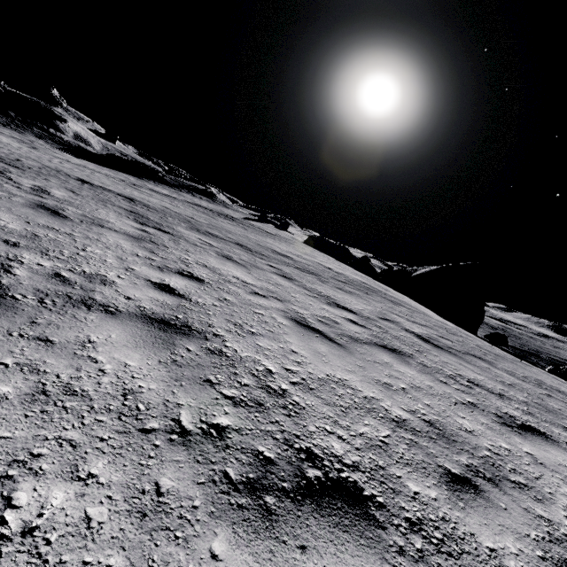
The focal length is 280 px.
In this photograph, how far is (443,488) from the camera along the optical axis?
2.25 m

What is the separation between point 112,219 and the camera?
23.9 feet

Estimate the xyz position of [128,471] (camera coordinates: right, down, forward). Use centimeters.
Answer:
(-80, 97, 146)

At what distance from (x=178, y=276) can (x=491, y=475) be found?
4744mm

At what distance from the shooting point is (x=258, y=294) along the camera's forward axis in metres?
5.69

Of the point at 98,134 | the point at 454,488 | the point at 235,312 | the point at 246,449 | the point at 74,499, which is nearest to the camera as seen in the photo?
the point at 74,499

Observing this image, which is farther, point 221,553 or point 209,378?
point 209,378

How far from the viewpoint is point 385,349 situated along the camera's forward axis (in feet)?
17.5

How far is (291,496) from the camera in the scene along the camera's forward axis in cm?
168

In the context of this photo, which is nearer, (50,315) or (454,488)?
(454,488)

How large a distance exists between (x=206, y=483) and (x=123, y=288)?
276 centimetres

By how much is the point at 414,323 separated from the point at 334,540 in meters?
8.67

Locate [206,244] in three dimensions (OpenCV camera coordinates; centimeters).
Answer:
(-248, -128, 918)

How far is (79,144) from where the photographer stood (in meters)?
46.3

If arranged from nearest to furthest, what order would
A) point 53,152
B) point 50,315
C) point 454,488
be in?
1. point 454,488
2. point 50,315
3. point 53,152

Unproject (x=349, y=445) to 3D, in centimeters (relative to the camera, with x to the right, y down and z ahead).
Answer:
(54, 132, 232)

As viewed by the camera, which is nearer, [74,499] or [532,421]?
[74,499]

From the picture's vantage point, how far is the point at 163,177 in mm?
40719

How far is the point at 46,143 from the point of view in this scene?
33781 millimetres

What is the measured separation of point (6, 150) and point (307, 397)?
18.0 metres

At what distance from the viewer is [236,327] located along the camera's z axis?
3.74 m

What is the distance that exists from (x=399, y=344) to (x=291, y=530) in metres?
5.14

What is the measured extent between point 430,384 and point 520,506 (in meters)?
2.03
